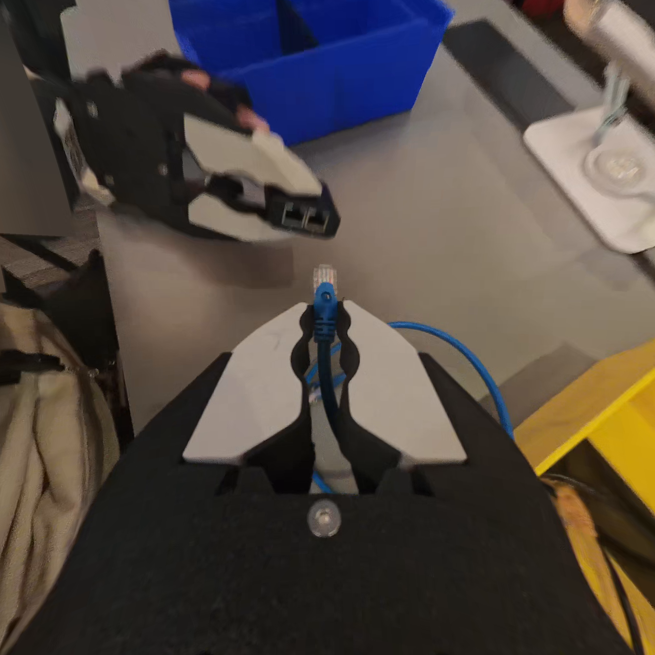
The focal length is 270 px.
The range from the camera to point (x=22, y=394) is 27.1cm.
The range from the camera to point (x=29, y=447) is 26.3cm.
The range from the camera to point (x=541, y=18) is 171.5cm.
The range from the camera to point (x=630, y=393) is 17.9cm.
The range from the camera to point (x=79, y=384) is 31.6cm.
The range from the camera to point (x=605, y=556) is 23.0cm.
